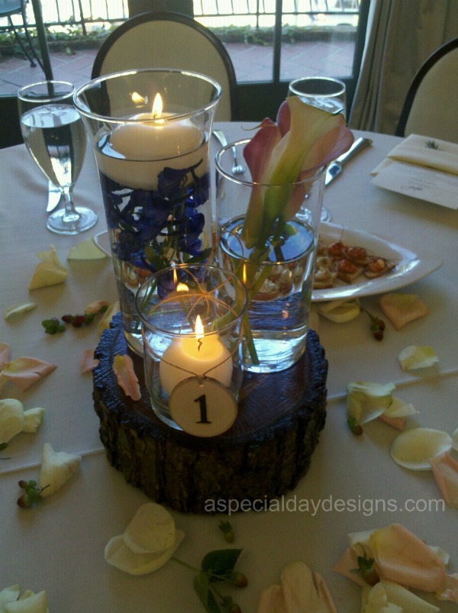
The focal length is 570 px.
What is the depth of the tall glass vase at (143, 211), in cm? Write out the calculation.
Endpoints: (82, 86), (141, 355)
True span ~ 29.1 cm
Span in the image = sqrt((141 - 82)**2 + (355 - 86)**2) = 275 px
Depth = focal length * true span / span in the image = 570 * 29.1 / 275 = 60.3 cm
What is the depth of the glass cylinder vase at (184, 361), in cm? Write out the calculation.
Endpoints: (190, 264), (190, 435)
True span ~ 18.0 cm
Span in the image = 435 - 264 = 171 px
Depth = focal length * true span / span in the image = 570 * 18.0 / 171 = 60.0 cm
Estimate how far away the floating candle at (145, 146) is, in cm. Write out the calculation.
Endpoints: (95, 151), (208, 151)
True span ~ 11.6 cm
Span in the image = 208 - 95 = 113 px
Depth = focal length * true span / span in the image = 570 * 11.6 / 113 = 58.5 cm
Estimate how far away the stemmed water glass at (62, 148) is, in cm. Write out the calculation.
Endpoints: (39, 82), (80, 234)
True span ~ 27.6 cm
Span in the image = sqrt((80 - 39)**2 + (234 - 82)**2) = 157 px
Depth = focal length * true span / span in the image = 570 * 27.6 / 157 = 100.2 cm
